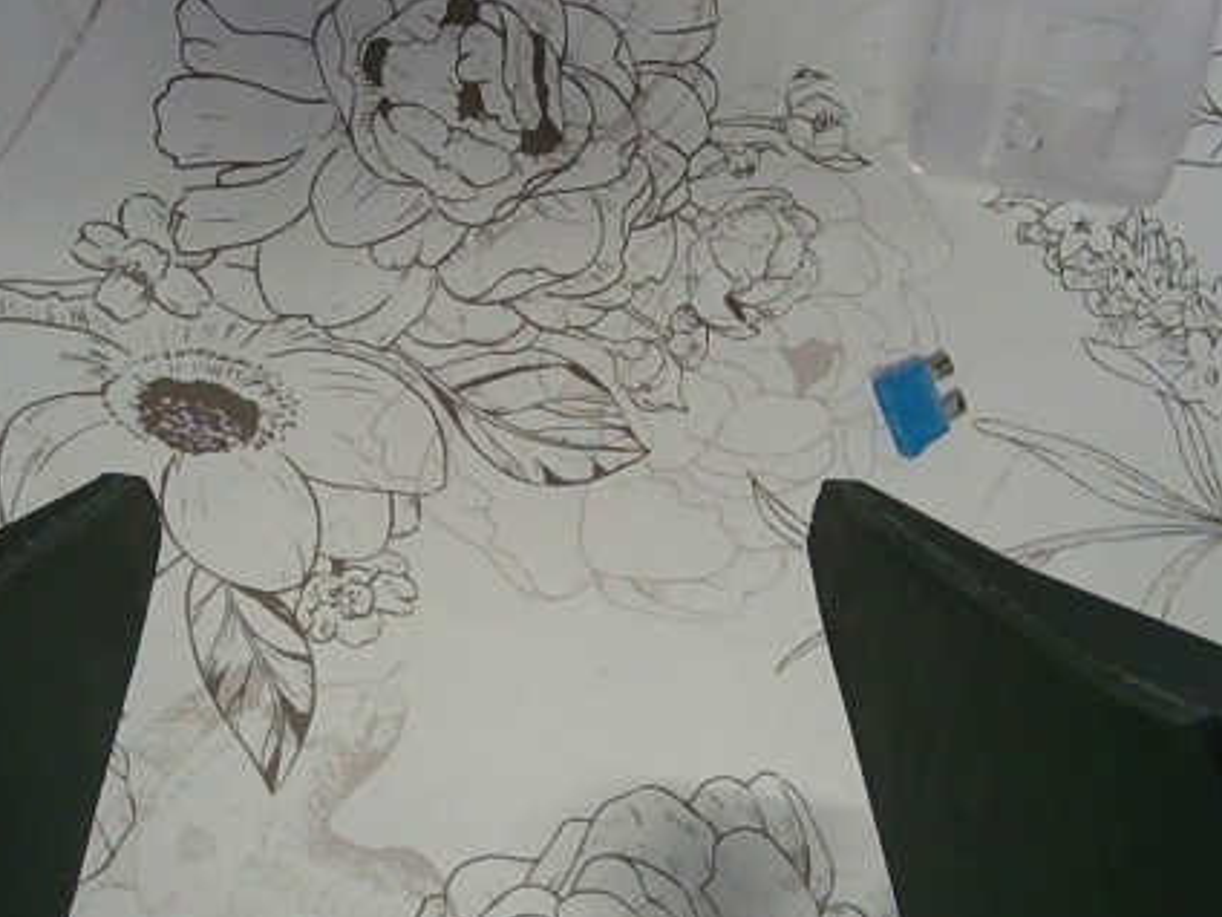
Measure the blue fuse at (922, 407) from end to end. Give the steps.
Actual size: about 2.1 cm
Opposite edges: (904, 357), (935, 441)
Size in pixels = sqrt((935 - 904)^2 + (441 - 357)^2) = 90 px
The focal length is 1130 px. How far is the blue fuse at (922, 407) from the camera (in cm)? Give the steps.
Distance = focal length * actual size / size in pixels = 1130 * 2.1 / 90 = 26.4 cm
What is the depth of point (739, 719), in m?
0.259
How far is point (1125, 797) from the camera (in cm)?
7.6
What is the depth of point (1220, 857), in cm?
6.6
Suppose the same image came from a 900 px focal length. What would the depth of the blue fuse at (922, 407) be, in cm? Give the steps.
Distance = focal length * actual size / size in pixels = 900 * 2.1 / 90 = 21.0 cm
